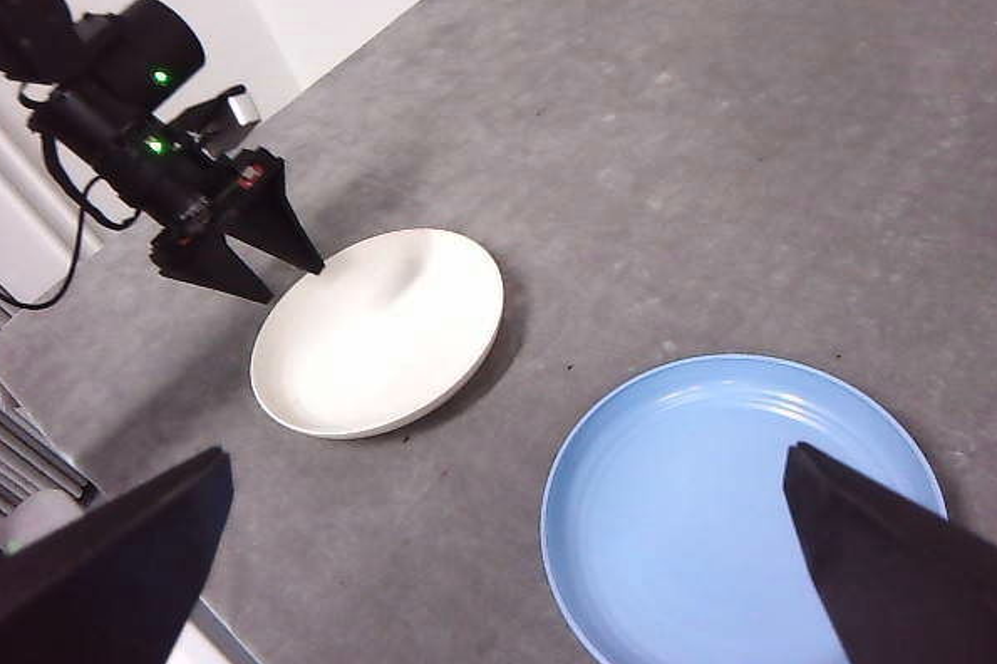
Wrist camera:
**What distance along the pointing axis separates the jaws from the blue plate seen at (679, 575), in millimetres? No need to be exact. Number only.**
207

**What translation, sideways and vertical only, points the jaws at the blue plate, in millimetres? No need to be exact.**
right: 88, down: 209

